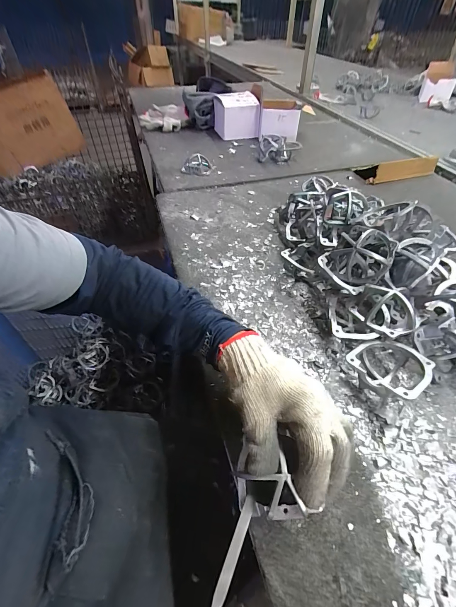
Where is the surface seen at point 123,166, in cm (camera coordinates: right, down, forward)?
(-75.4, -99.4, 209.0)

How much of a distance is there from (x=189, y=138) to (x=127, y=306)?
36.92 inches

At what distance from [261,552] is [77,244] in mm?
363

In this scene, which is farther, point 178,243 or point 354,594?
point 178,243

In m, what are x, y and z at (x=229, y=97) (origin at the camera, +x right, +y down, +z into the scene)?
(0.006, -0.709, 0.994)

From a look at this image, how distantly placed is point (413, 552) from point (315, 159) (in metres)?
0.923

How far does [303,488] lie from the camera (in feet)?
0.826

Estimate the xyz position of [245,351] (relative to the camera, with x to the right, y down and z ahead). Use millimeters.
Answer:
(19, 53, 314)

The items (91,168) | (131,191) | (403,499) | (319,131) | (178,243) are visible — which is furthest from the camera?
(91,168)

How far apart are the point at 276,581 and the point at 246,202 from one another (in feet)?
2.292

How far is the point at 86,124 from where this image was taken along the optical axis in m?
2.007

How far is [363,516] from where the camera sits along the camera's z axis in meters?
0.286

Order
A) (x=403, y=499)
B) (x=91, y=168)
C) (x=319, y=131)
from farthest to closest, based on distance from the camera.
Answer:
(x=91, y=168)
(x=319, y=131)
(x=403, y=499)

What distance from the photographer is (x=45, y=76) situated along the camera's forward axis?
1739mm

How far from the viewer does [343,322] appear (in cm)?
45.0

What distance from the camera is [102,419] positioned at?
1.454 ft

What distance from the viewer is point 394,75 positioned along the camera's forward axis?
5.699ft

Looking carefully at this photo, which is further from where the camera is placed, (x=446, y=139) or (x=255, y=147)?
(x=446, y=139)

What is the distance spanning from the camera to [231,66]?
2.232 m

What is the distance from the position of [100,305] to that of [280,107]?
0.986 meters

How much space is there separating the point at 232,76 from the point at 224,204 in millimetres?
2075

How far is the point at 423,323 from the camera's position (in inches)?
15.70

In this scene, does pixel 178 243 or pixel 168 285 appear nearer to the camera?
pixel 168 285
